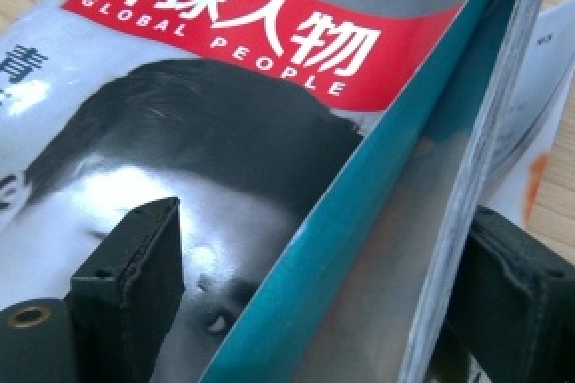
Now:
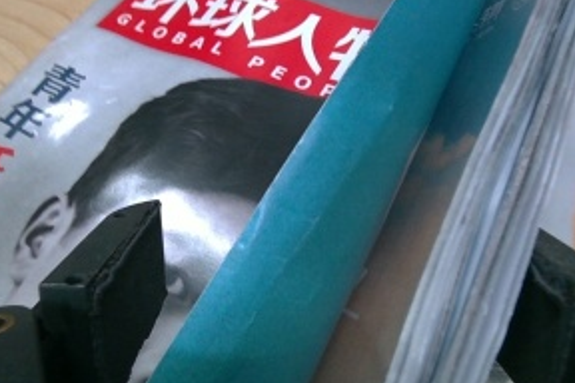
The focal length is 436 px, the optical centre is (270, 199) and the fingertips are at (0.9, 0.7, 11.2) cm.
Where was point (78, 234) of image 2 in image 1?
[35, 211]
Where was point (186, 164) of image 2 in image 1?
[145, 142]
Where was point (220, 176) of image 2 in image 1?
[178, 153]
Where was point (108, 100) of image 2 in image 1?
[70, 81]
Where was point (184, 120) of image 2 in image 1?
[144, 99]
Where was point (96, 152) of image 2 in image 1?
[56, 131]
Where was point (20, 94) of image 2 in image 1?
out of view
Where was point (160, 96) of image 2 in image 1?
[122, 77]
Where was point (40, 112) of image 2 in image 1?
[1, 92]
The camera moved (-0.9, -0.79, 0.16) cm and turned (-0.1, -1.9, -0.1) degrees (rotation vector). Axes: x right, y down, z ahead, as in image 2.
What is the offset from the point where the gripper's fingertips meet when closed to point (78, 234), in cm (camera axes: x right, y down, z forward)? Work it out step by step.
Match in image 1: (35, 211)
Lens distortion: small
With the camera's turn undone = (35, 211) rotated by (0.1, 1.9, 0.1) degrees = (53, 210)
Disparity in x = 53 - 78 = -25 px
Pixels from centre = 53 - 270 = -217 px
Depth = (focal length * move right - pixels from centre * move ahead) / disparity = (436 * (-0.9) - (-217) * 0.16) / (-25) = (-392.4 - (-34.72)) / (-25) = -357.68 / (-25) = 14.3 cm
Right of the camera = (x - centre x) * depth / focal length = (78 - 270) * 14.3 / 436 = -6.3 cm
Down from the camera = (y - centre y) * depth / focal length = (234 - 199) * 14.3 / 436 = 1.1 cm
Offset = (right, down, depth) - fingertips = (-6.3, 1.1, 14.3) - (0.9, 0.7, 11.2) = (-7.2, 0.4, 3.1) cm
Is that point where the fingertips would close? no
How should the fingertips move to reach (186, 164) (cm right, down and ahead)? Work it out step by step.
Match in image 1: (145, 142)
Lens distortion: small
With the camera's turn undone = (145, 142) rotated by (0.1, 1.9, 0.1) degrees = (161, 142)
Disparity in x = 161 - 186 = -25 px
Pixels from centre = 161 - 270 = -109 px
Depth = (focal length * move right - pixels from centre * move ahead) / disparity = (436 * (-0.9) - (-109) * 0.16) / (-25) = (-392.4 - (-17.44)) / (-25) = -374.96 / (-25) = 15.0 cm
Right of the camera = (x - centre x) * depth / focal length = (186 - 270) * 15.0 / 436 = -2.9 cm
Down from the camera = (y - centre y) * depth / focal length = (164 - 199) * 15.0 / 436 = -1.2 cm
Offset = (right, down, depth) - fingertips = (-2.9, -1.2, 15.0) - (0.9, 0.7, 11.2) = (-3.8, -1.9, 3.8) cm
Is that point where the fingertips would close? no
